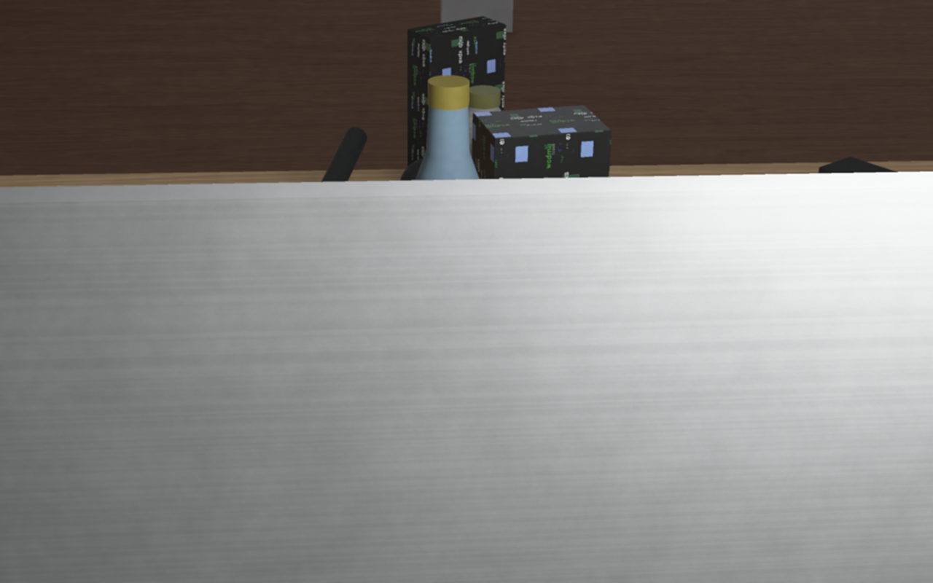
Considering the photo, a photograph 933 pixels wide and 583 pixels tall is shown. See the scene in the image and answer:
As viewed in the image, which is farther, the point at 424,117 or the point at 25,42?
the point at 25,42

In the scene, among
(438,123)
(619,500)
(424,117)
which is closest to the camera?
(619,500)

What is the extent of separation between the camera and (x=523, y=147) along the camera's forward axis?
1.26 meters

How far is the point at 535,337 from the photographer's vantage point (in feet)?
2.57

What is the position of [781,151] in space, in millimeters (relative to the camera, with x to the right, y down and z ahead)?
(744, -332, 3792)

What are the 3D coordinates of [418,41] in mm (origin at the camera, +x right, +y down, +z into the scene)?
(-45, -237, 1518)

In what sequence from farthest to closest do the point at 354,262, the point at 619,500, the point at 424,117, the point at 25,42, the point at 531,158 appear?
the point at 25,42
the point at 424,117
the point at 531,158
the point at 619,500
the point at 354,262

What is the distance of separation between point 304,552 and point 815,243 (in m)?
0.30

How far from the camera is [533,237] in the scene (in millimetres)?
760

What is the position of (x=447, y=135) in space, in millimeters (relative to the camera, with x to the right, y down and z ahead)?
(-13, -112, 1156)

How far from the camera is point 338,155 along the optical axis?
1.50 meters

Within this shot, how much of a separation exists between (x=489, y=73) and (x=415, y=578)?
0.81 meters

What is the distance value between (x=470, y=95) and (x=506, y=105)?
265.4 cm

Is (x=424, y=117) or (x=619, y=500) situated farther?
(x=424, y=117)

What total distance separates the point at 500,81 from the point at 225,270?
0.85m

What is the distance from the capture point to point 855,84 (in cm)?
429.5

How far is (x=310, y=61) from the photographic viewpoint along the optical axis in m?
4.40

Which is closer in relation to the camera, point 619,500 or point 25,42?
point 619,500

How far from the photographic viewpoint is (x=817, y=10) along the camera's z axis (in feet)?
16.41

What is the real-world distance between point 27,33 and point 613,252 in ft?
13.57

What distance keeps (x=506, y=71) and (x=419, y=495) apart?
3603mm

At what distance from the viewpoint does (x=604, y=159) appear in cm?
128.0

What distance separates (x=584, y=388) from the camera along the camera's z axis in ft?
2.61
